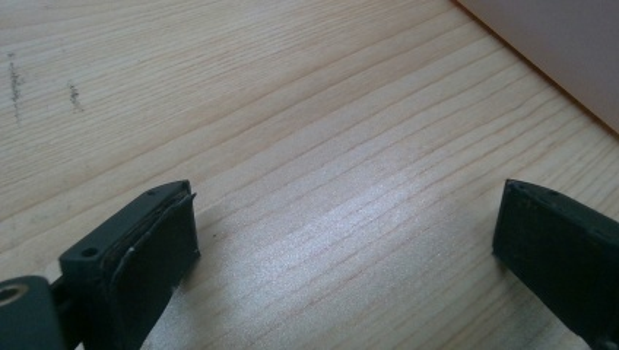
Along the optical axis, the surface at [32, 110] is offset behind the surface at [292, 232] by 0.9 inches.
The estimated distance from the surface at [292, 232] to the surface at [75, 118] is 3.9 inches.
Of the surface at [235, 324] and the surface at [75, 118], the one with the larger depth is the surface at [75, 118].
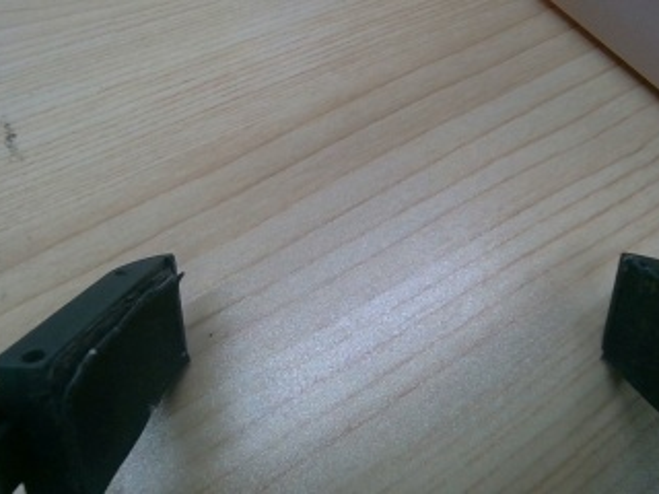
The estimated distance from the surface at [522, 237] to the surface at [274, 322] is 2.6 inches.
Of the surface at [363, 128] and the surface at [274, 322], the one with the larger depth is the surface at [363, 128].
